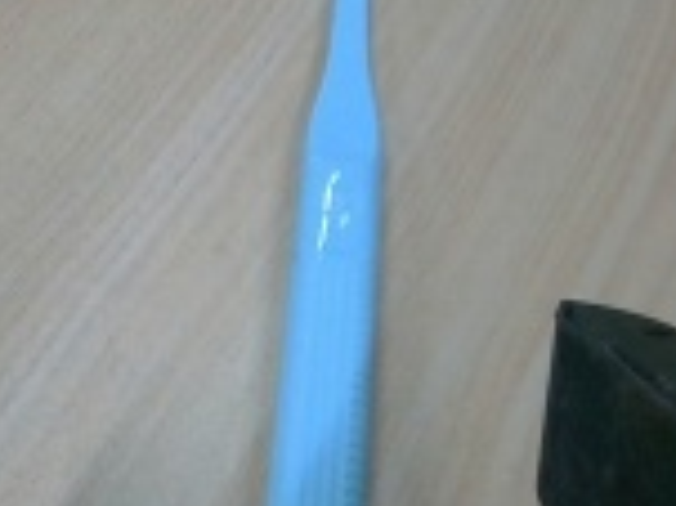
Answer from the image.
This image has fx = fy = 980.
Tell me the distance from the camera to the light-blue toothbrush @ column 329, row 369. Roughly is fine. I'd say 14 cm.
Out of pixel column 364, row 324 and pixel column 346, row 60, which one is the farther away? Pixel column 346, row 60 is deeper.
Is the distance from the camera to pixel column 615, row 69 smaller than the distance from the camera to pixel column 127, row 396? Return a boolean. False
